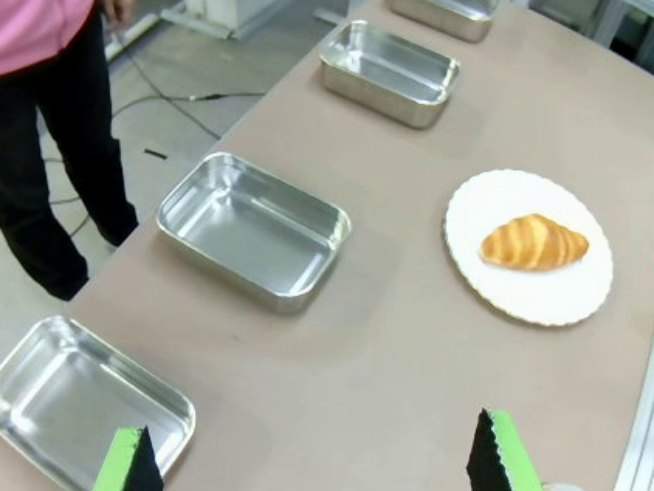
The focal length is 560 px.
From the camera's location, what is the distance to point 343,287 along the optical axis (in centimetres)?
60.5

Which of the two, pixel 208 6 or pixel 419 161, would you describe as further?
pixel 208 6

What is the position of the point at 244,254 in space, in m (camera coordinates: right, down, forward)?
(-0.089, 0.010, 0.604)

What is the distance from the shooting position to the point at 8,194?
3.399 ft

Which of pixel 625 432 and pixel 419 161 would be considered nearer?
pixel 625 432

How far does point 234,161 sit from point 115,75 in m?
1.71

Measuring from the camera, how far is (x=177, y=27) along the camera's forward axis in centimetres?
224.8

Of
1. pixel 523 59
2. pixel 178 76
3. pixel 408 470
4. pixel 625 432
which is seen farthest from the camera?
pixel 178 76

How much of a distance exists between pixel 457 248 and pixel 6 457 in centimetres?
53.0

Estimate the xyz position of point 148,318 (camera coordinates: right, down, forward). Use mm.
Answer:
(-183, 74, 552)

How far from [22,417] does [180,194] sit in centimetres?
28.5

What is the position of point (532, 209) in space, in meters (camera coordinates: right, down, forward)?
(0.265, -0.048, 0.694)

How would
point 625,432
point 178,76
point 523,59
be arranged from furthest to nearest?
point 178,76 > point 523,59 > point 625,432

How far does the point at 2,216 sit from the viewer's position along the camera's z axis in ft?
3.65

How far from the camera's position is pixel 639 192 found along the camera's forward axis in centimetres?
76.1

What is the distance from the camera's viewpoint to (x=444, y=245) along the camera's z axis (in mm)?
654

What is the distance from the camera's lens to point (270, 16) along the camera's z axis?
7.729 feet

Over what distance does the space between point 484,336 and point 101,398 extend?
0.40 meters

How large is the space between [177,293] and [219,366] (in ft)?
0.31

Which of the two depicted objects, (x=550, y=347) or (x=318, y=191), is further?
(x=318, y=191)

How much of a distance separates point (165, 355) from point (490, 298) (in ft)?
1.16

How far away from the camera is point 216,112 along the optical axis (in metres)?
1.99

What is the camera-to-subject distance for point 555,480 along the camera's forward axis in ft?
1.66
